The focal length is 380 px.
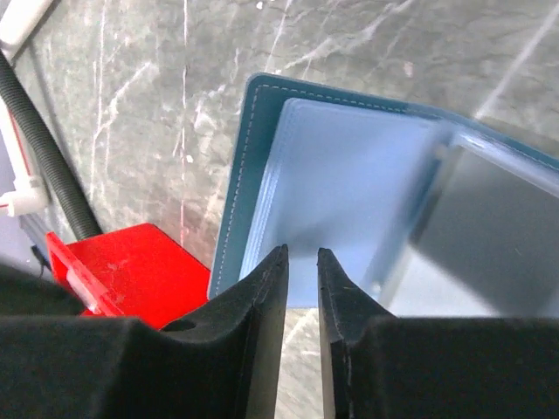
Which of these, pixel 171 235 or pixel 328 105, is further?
pixel 171 235

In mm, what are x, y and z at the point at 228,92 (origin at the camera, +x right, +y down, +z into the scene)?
(-30, -71, 233)

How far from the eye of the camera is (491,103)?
0.422 feet

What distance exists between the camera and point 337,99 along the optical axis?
0.408 feet

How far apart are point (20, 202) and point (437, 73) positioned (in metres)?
0.589

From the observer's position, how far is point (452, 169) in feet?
0.453

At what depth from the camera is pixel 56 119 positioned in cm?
47.5

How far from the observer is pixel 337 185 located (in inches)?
5.39

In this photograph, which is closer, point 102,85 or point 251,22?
point 251,22

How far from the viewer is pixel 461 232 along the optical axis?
0.140 m

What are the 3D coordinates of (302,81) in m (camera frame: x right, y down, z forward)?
(0.008, -0.042, 0.123)

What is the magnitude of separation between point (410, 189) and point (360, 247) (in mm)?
32

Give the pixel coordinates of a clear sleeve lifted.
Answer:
(499, 236)

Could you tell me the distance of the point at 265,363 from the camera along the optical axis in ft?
0.294

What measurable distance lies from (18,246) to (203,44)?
26.14 inches

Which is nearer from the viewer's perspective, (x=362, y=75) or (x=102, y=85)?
(x=362, y=75)

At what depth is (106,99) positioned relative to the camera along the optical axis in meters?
0.361

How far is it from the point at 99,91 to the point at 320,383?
32.0cm
